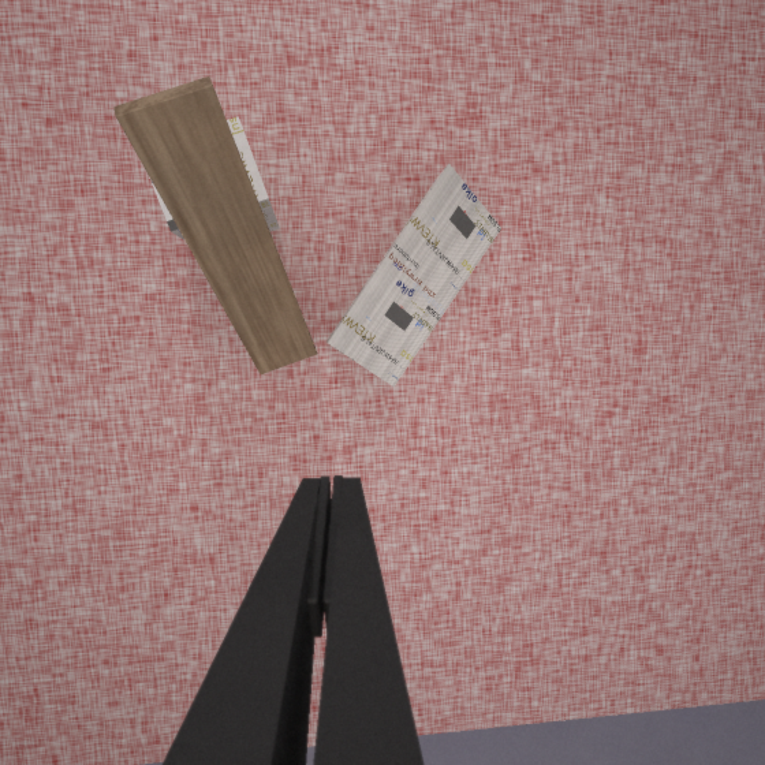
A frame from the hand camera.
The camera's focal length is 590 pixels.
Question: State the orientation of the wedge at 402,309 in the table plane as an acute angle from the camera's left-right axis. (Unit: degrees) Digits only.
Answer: 56

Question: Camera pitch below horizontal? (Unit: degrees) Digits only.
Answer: 82

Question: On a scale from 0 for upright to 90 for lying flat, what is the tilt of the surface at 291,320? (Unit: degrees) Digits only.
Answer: 41

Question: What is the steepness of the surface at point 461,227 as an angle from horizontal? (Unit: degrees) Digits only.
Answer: 35

